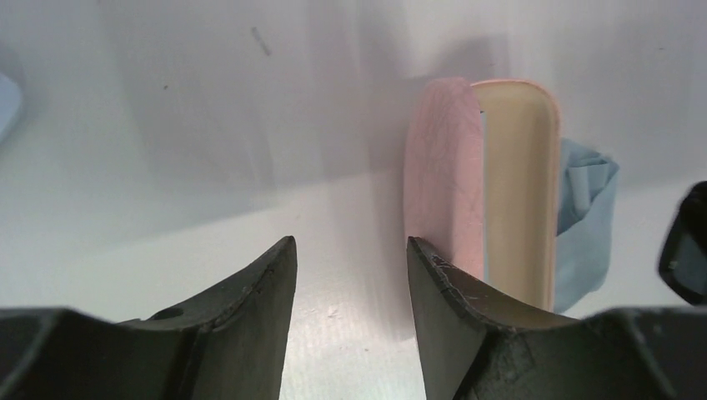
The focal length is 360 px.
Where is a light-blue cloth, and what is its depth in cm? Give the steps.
Pixel: (588, 168)
Opposite edges: (581, 297), (590, 149)
Size in pixels = √((590 − 581)² + (297 − 149)²) = 148 px
True size ≈ 9.3 cm
Distance = focal length × true size / size in pixels = 360 × 9.3 / 148 = 22.6 cm
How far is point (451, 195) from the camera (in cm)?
13.1
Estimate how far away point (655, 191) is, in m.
0.26
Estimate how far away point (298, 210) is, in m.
0.17
